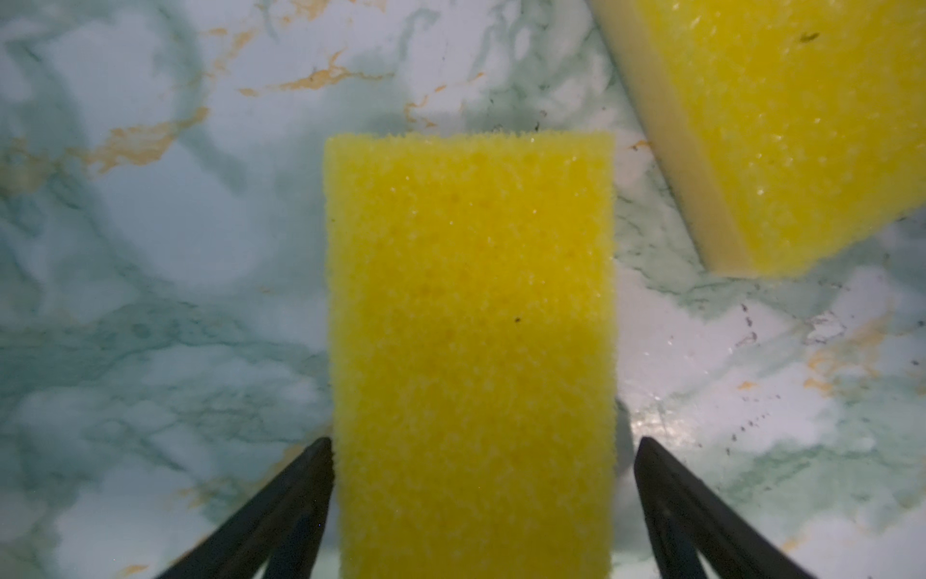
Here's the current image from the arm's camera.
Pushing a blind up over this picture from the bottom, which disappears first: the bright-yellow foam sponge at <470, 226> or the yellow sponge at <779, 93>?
the bright-yellow foam sponge
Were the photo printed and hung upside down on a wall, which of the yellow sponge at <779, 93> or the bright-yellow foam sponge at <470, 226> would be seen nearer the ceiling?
the bright-yellow foam sponge
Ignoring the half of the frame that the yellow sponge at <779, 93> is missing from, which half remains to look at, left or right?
right
